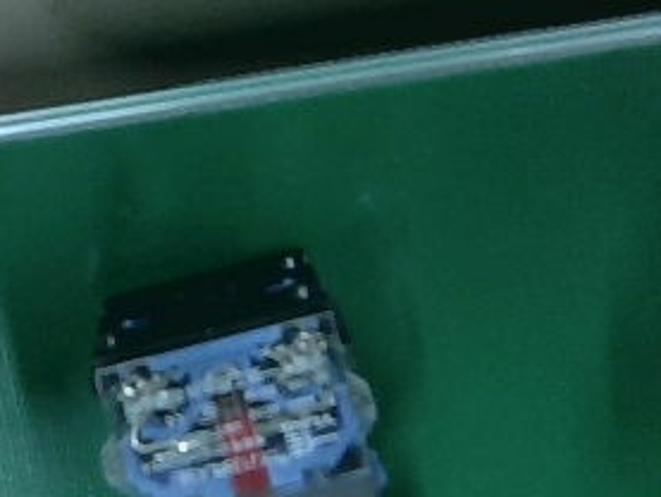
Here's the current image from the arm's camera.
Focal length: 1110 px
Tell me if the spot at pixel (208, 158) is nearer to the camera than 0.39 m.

yes

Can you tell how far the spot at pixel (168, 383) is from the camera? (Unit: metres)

0.160 m

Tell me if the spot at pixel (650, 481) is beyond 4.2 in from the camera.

yes

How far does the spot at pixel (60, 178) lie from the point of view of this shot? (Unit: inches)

6.3 in

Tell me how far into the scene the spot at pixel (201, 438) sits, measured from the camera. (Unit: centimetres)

16.0 cm

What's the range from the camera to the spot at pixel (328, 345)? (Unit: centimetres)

16.2 cm

